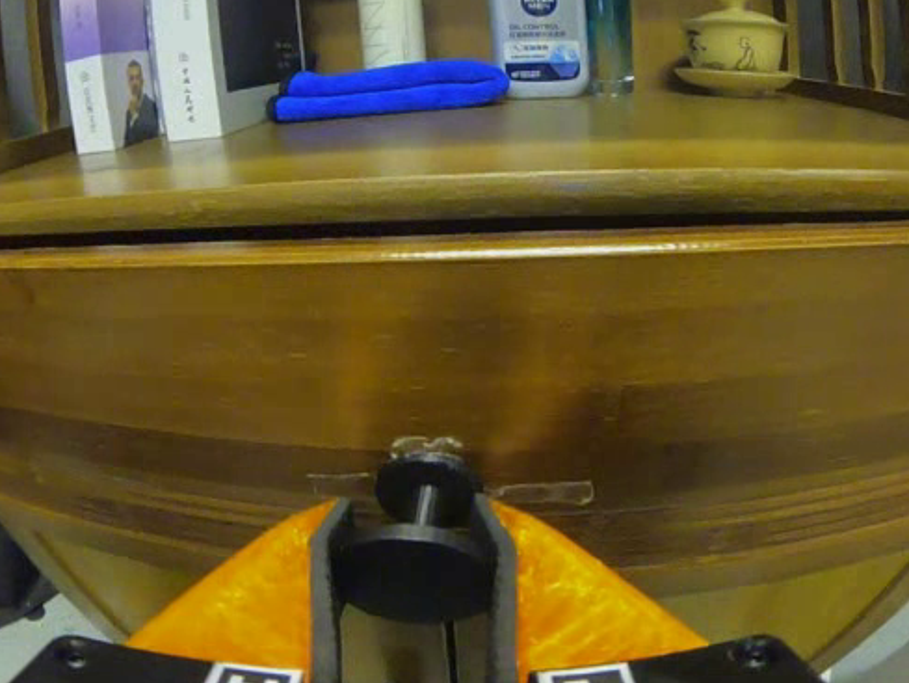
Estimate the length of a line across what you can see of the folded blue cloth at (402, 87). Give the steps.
Physical size ≈ 13.5 cm
Endpoints: (274, 100), (507, 78)
Size in the image = √((507 - 274)² + (100 - 78)²) = 234 px
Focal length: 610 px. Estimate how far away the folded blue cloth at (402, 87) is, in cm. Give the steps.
Distance from the camera = focal length · physical size / size in the image = 610 · 13.5 / 234 = 35.2 cm
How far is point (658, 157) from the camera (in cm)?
16.5
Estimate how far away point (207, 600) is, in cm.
8.7
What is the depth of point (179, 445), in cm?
15.6
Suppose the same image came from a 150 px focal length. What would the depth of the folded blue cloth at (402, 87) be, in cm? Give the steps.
Distance from the camera = focal length · physical size / size in the image = 150 · 13.5 / 234 = 8.7 cm
